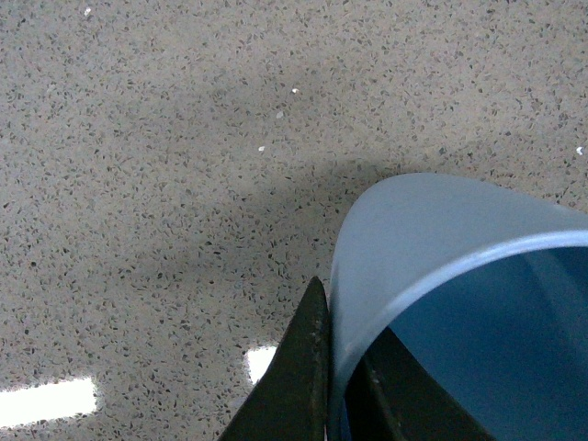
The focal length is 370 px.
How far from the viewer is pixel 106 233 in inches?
7.39

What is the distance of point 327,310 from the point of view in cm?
8.5

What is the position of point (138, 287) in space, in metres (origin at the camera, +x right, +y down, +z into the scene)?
(-0.079, 0.031, 0.185)

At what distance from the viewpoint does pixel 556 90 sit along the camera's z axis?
0.615ft

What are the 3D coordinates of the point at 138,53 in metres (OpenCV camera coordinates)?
(-0.083, -0.092, 0.195)

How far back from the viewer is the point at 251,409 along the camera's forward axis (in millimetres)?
59

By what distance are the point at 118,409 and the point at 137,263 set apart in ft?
0.24

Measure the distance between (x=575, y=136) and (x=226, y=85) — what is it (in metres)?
0.18

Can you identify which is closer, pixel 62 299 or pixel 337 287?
pixel 337 287

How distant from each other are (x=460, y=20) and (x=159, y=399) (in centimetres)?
24.9

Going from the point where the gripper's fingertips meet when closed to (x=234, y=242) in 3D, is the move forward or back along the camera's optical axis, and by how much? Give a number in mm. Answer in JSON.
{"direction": "forward", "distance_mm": 84}

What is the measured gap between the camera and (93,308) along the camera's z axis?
0.18 metres

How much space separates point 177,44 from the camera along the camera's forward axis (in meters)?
0.20

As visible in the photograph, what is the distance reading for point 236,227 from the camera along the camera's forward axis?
0.612 ft

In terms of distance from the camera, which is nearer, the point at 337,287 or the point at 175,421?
the point at 337,287

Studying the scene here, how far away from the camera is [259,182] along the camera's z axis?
7.41 inches

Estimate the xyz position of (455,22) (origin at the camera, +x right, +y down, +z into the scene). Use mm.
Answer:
(85, -107, 192)

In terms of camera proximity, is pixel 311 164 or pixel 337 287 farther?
pixel 311 164

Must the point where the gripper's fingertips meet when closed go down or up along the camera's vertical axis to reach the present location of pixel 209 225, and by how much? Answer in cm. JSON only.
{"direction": "up", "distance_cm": 2.1}

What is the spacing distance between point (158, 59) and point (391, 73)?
0.407 feet

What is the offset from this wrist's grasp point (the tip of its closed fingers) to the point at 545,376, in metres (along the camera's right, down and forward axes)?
(0.071, 0.027, 0.014)

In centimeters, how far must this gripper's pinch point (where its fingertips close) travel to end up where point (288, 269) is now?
8.4

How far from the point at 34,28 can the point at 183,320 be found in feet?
0.58

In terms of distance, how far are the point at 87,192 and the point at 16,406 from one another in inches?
4.43

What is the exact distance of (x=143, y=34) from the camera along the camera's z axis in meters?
0.20
